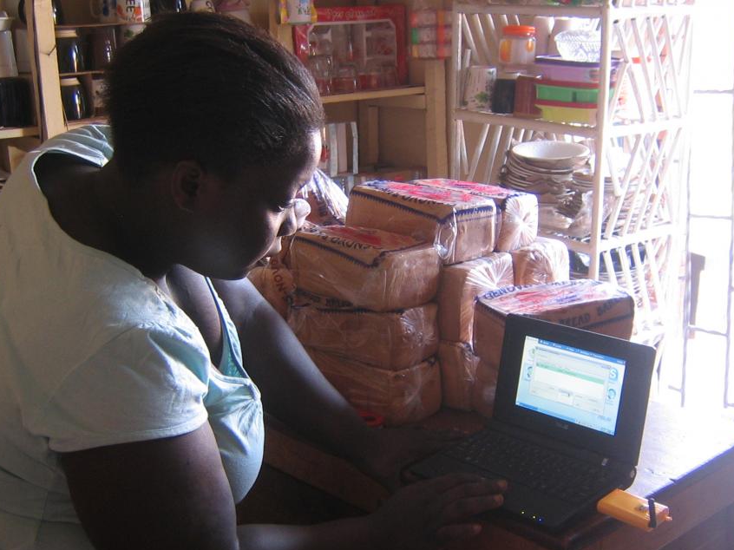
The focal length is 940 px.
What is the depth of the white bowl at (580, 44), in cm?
290.2
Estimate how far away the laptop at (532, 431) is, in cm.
119.2
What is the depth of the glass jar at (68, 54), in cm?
261.1
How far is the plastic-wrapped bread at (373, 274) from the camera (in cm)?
142.7
